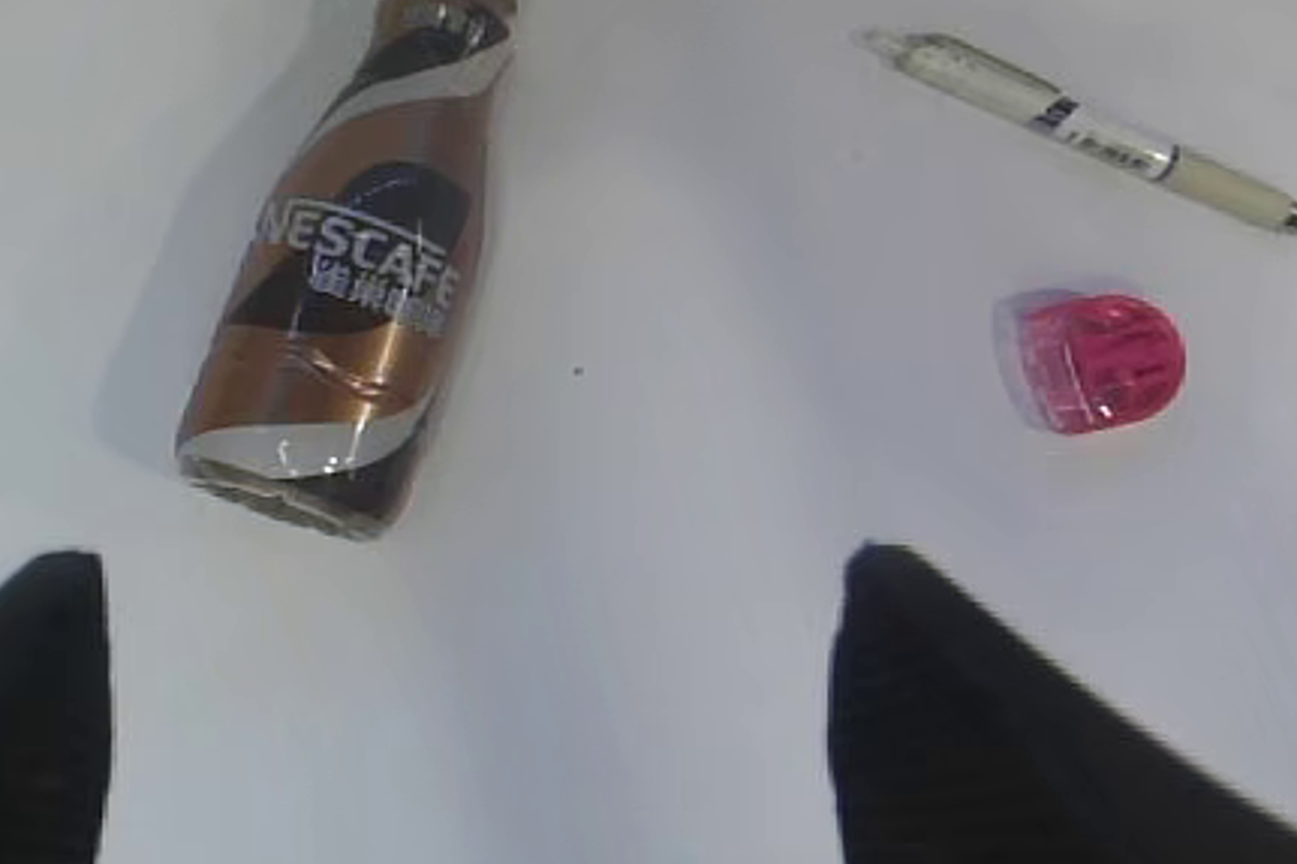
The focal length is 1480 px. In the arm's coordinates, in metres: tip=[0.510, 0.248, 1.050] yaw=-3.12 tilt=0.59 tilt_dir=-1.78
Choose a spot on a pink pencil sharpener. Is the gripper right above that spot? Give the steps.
Pink pencil sharpener: pixel (1099, 359)
Where the gripper would land: (300, 596)
Gap right in the picture ≈ 0.221 m
Gap up in the picture ≈ 0.066 m
Picture right, in the arm's axes = (cos(yaw), sin(yaw)) = (cos(-3.12), sin(-3.12)) = (-1.000, -0.022)
Picture up, in the arm's axes = (-sin(yaw), cos(yaw)) = (0.022, -1.000)
Move = gap right * picture right + gap up * picture up = 0.221 * (-1.000, -0.022) + 0.066 * (0.022, -1.000) = (-0.220, -0.071) m
Goal = tip + move = (0.510, 0.248) + (-0.220, -0.071) = (0.290, 0.177) m
Distance to move = sqrt((-0.220)^2 + (-0.071)^2) = 0.231 m
Lined up (within 0.02 m)? 0.231 >= 0.02, so no
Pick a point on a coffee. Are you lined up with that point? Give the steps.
Coffee: pixel (365, 254)
Where the gripper would land: (300, 596)
Gap right in the picture ≈ 0.011 m
Gap up in the picture ≈ 0.080 m
Picture right, in the arm's axes = (cos(yaw), sin(yaw)) = (cos(-3.12), sin(-3.12)) = (-1.000, -0.022)
Picture up, in the arm's axes = (-sin(yaw), cos(yaw)) = (0.022, -1.000)
Move = gap right * picture right + gap up * picture up = 0.011 * (-1.000, -0.022) + 0.080 * (0.022, -1.000) = (-0.009, -0.080) m
Goal = tip + move = (0.510, 0.248) + (-0.009, -0.080) = (0.501, 0.168) m
Distance to move = sqrt((-0.009)^2 + (-0.080)^2) = 0.081 m
Lined up (within 0.02 m)? 0.081 >= 0.02, so no
